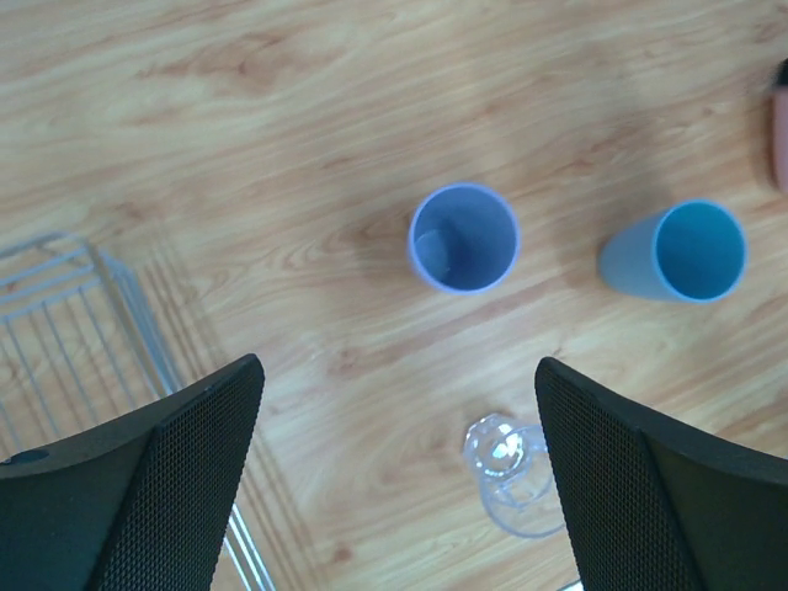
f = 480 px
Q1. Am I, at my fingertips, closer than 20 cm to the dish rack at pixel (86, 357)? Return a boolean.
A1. False

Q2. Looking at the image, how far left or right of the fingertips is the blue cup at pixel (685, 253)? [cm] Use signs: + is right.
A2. +24.6

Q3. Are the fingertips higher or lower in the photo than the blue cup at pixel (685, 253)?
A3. Lower

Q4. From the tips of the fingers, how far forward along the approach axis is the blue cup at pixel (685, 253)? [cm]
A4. 22.0

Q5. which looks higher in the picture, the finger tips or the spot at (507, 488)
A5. The finger tips

